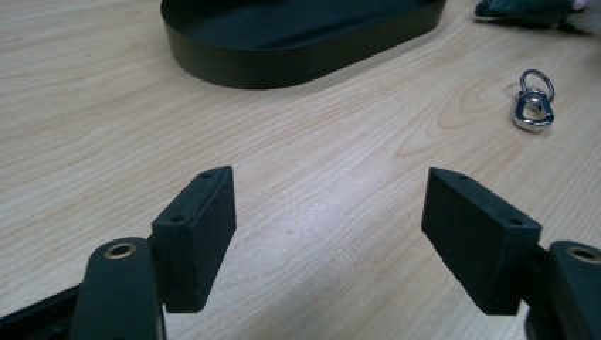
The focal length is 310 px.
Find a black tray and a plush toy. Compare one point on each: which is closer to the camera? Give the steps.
Black tray: at (234, 54), depth ~ 20.6 cm
Plush toy: at (525, 17), depth ~ 31.3 cm
Depths: 20.6 < 31.3
Closer to the camera: black tray
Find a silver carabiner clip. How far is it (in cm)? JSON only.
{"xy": [533, 97], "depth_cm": 22.4}
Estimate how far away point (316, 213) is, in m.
0.16
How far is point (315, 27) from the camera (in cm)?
29.2
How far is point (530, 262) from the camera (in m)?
0.07
